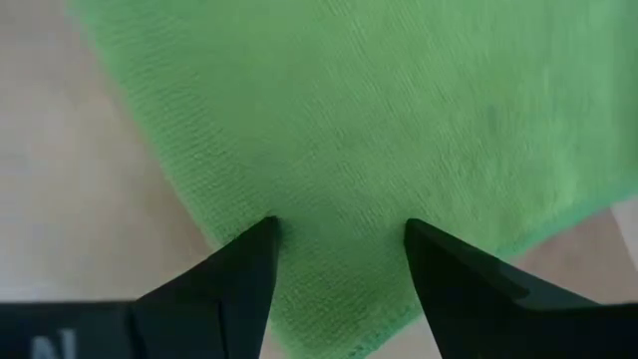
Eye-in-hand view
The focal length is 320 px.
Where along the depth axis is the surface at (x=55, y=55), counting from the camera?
That's 0.099m.
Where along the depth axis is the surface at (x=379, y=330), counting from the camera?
That's 0.122m.
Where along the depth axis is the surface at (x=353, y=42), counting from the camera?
That's 0.111m.
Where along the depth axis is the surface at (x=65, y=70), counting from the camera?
That's 0.100m.
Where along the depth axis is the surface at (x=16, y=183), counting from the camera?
That's 0.102m.
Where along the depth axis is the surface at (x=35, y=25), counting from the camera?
That's 0.098m.
